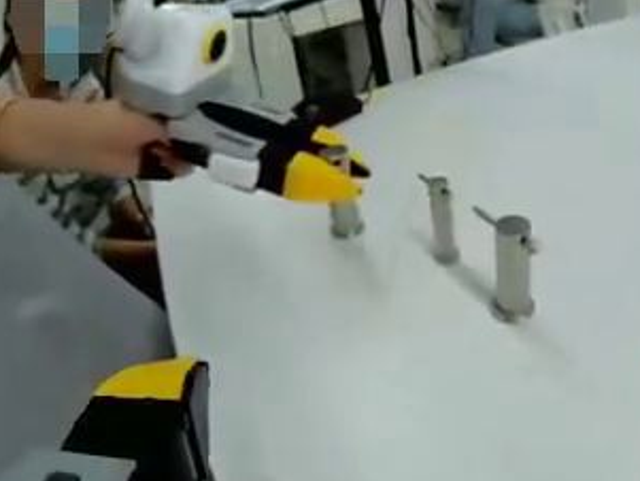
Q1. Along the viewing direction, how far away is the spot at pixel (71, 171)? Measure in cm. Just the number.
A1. 30.5

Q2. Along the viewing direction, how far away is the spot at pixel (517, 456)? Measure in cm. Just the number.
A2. 18.1

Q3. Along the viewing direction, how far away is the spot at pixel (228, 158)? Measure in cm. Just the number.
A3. 27.1

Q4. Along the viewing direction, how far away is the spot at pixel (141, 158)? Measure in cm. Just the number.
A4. 31.0

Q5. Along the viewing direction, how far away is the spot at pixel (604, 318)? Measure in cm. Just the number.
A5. 22.4

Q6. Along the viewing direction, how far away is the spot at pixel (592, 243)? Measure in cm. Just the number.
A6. 27.5

